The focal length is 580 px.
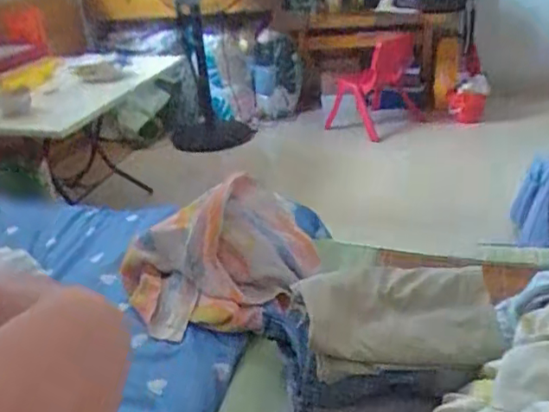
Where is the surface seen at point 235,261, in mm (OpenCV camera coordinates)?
(-67, 97, 1011)

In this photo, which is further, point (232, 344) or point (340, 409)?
point (232, 344)

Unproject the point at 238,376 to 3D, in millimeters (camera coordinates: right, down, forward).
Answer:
(-55, 260, 888)

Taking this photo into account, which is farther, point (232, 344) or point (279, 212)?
point (279, 212)

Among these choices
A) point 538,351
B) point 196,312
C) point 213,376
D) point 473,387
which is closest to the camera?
point 538,351

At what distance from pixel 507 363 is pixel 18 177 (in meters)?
1.73

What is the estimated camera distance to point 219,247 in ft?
3.33

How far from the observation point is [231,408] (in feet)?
2.77

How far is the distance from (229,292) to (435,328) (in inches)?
13.96

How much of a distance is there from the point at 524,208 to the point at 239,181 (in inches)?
53.15

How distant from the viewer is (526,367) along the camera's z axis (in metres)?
0.61

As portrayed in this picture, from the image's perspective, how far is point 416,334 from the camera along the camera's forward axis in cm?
76.9

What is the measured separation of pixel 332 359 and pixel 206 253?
359mm

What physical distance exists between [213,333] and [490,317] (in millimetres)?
437

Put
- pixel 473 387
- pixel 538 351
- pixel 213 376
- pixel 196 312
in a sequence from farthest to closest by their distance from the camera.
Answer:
pixel 196 312 > pixel 213 376 > pixel 473 387 > pixel 538 351

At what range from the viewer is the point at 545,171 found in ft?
6.27

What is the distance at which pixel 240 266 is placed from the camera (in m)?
1.01

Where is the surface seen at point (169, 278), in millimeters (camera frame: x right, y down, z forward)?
(-187, 129, 1045)

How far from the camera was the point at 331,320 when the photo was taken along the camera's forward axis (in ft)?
2.59

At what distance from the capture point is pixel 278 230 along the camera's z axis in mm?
1014

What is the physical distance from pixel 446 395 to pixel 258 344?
30.2 cm

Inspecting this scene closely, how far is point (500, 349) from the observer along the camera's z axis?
2.408ft

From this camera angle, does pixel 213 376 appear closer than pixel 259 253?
Yes
